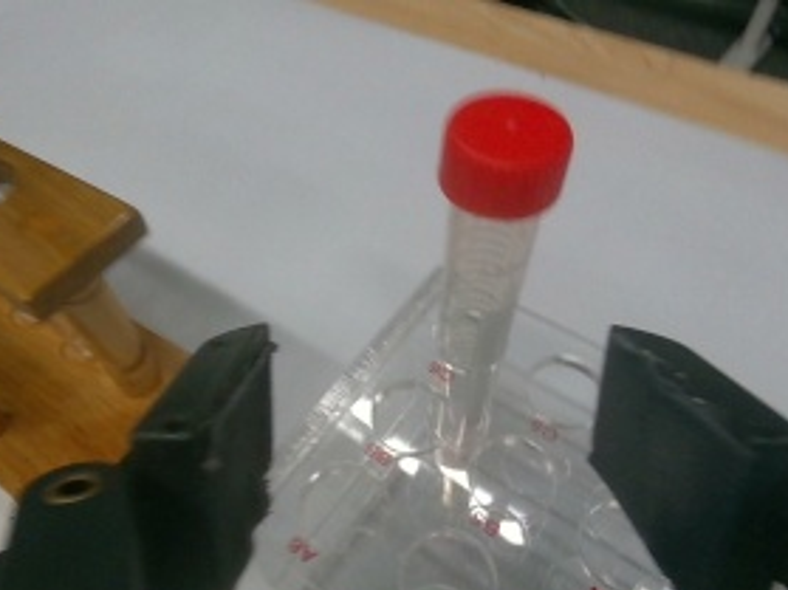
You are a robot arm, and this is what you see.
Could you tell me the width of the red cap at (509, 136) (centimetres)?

roughly 1.9cm

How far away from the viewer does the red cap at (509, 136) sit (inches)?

roughly 3.8in

